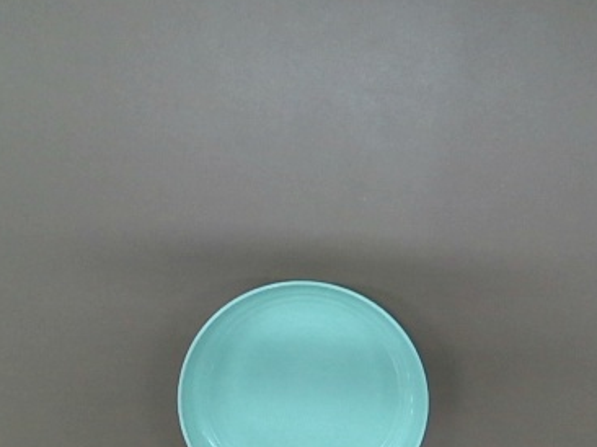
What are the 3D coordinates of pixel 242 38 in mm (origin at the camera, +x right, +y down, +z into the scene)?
(-43, -143, 494)

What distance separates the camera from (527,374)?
1.661 ft

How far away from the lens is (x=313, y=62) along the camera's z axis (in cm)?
49.3

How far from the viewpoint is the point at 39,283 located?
1.723ft

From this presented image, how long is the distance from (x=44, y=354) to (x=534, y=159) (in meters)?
0.429

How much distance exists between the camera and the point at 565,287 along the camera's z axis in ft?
1.631

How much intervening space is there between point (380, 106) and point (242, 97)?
10.9cm

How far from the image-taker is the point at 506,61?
0.483 metres

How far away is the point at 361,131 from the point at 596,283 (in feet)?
0.738

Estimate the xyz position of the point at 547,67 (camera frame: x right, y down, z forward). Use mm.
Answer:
(193, -121, 481)

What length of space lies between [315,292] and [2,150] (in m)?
0.275

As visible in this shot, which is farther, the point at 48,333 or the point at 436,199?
the point at 48,333

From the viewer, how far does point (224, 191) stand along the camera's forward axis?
1.665 ft

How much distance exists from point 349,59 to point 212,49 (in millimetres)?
107

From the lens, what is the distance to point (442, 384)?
20.14 inches

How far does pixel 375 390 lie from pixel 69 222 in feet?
0.929

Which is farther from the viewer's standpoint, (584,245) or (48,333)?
(48,333)

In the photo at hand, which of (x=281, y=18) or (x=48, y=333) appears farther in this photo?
(x=48, y=333)

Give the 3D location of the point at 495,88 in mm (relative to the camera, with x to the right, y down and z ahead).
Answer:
(153, -104, 485)

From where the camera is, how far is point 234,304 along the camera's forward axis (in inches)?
19.32

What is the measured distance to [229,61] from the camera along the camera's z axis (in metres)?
0.497
